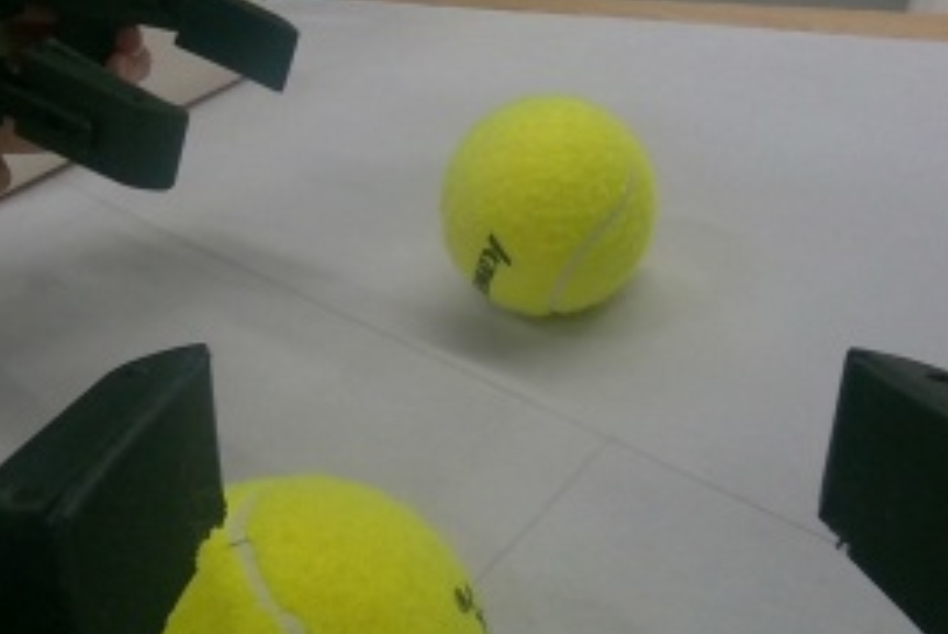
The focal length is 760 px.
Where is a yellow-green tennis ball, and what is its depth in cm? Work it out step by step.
Pixel: (547, 187)
Opposite edges: (549, 96), (549, 313)
Span in the image = 313 - 96 = 217 px
Physical span ≈ 6.4 cm
Distance = focal length × physical span / span in the image = 760 × 6.4 / 217 = 22.4 cm
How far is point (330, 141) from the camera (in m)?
0.397
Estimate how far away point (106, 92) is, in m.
0.183
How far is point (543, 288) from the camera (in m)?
0.226
